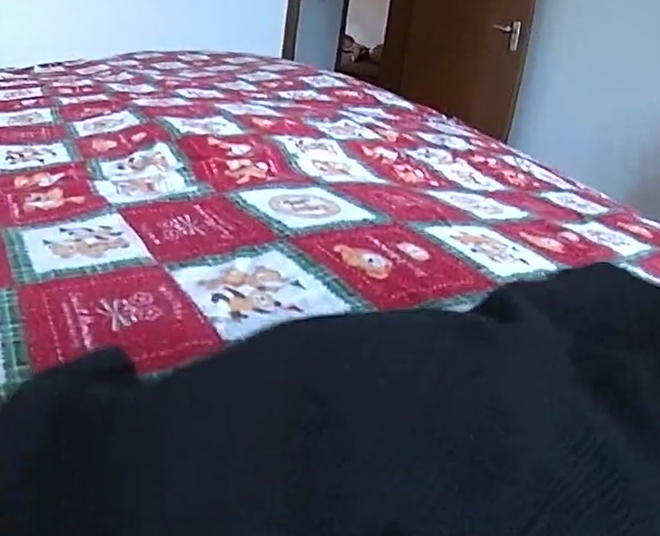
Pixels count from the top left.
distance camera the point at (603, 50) 6.9 ft
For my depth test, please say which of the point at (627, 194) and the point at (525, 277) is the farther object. the point at (627, 194)
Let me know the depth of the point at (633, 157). 6.8 ft
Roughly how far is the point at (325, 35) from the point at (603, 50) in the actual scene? 8.8 ft
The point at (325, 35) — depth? 14.1 ft
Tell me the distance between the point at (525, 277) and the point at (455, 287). 0.2 ft
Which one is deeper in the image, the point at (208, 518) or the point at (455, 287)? the point at (455, 287)
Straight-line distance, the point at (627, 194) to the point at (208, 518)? 8.1 ft
